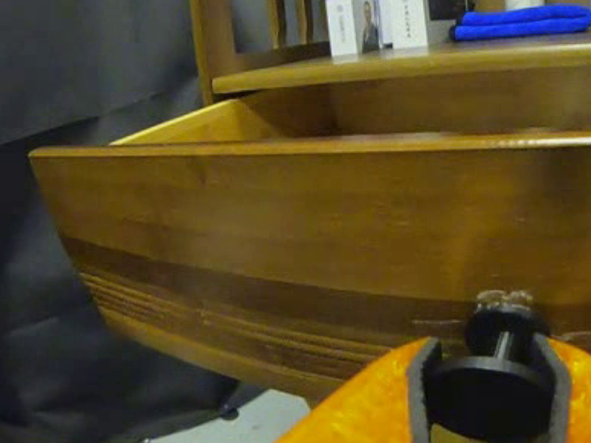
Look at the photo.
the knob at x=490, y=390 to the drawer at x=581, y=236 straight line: 61 mm
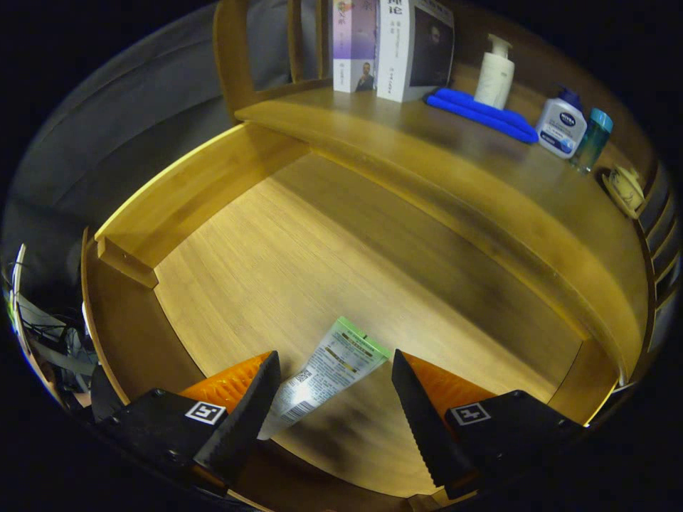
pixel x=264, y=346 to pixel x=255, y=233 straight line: 134 mm
